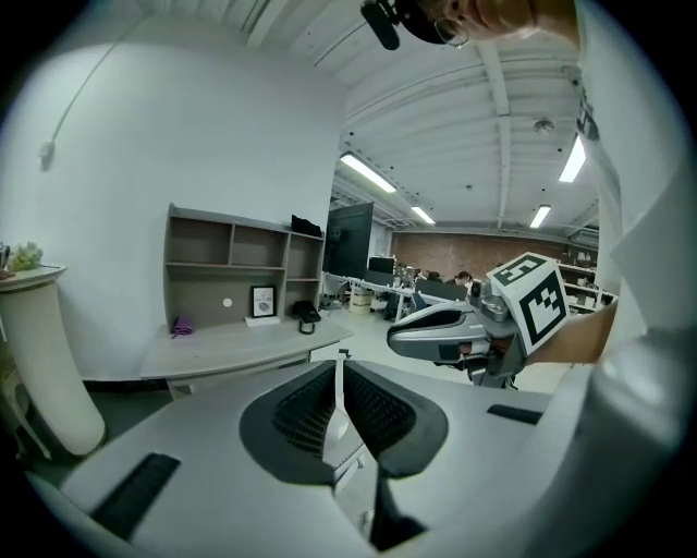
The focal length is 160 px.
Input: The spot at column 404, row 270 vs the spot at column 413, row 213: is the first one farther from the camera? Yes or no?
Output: no
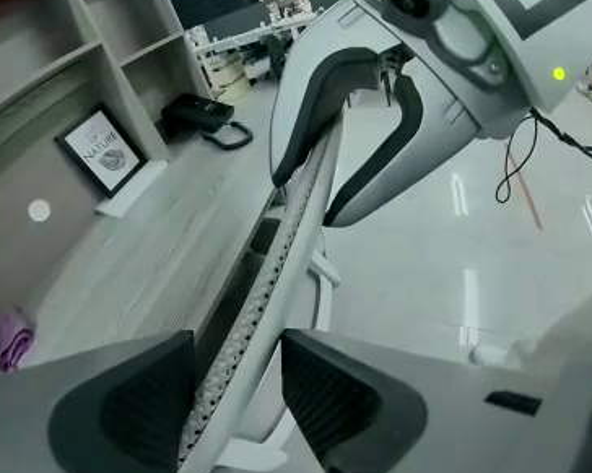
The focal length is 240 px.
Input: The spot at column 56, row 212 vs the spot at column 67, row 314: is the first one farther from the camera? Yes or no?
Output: yes
